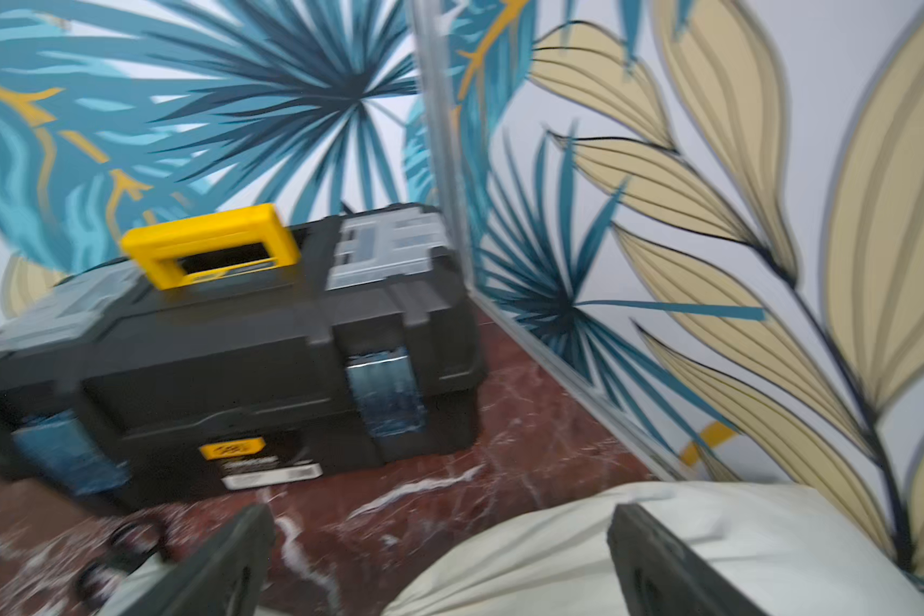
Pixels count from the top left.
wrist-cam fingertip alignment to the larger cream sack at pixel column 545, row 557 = 61 millimetres right, 124 millimetres down.
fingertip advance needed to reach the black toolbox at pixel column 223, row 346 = 164 millimetres.
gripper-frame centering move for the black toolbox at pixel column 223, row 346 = 160 millimetres left, 48 millimetres down.
